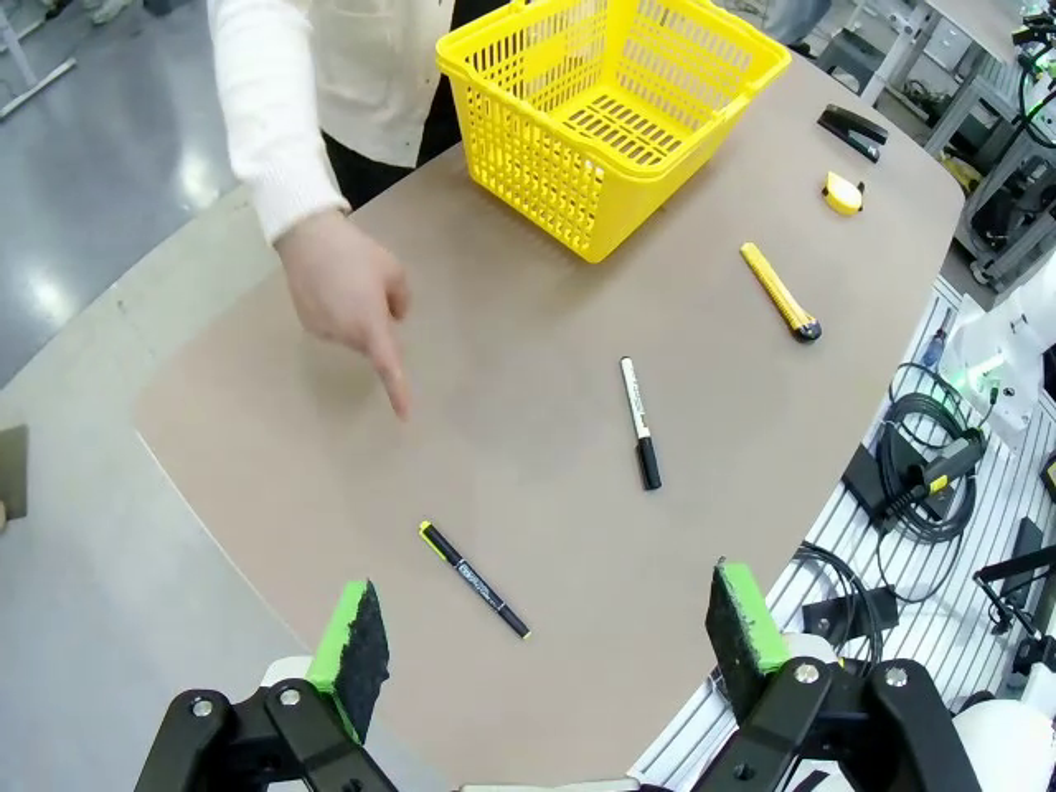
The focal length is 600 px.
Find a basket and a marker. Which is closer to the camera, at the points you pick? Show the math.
Basket: pixel (596, 103), depth ~ 74.8 cm
Marker: pixel (426, 528), depth ~ 50.7 cm
Compare the depths: 50.7 < 74.8
Closer to the camera: marker
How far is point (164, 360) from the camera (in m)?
1.439
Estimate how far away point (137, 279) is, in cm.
153.3
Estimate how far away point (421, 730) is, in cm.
44.5
